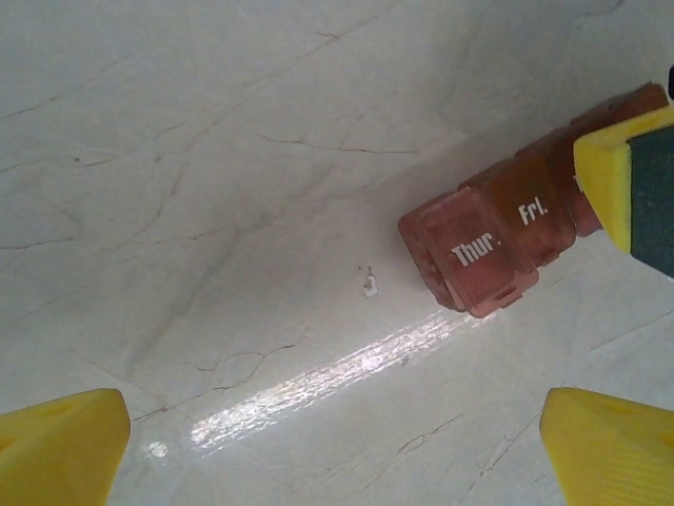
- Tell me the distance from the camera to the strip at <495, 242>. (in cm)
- Depth: 13.7 centimetres.
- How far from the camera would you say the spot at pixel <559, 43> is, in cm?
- Its depth is about 16.8 centimetres.
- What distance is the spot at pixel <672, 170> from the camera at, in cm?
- About 9.9 centimetres from the camera.
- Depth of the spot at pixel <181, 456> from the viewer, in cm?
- 15.2 centimetres from the camera.
